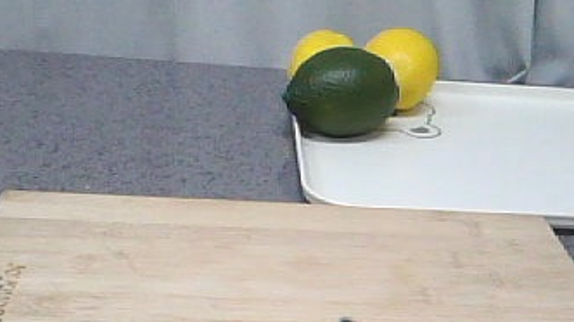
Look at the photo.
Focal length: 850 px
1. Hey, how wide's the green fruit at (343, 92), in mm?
About 79 mm across.
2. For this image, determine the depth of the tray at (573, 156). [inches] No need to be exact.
Somewhere near 26 in.
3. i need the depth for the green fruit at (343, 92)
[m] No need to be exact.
About 0.62 m.
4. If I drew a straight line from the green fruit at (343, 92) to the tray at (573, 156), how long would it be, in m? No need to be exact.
They're about 0.19 m apart.
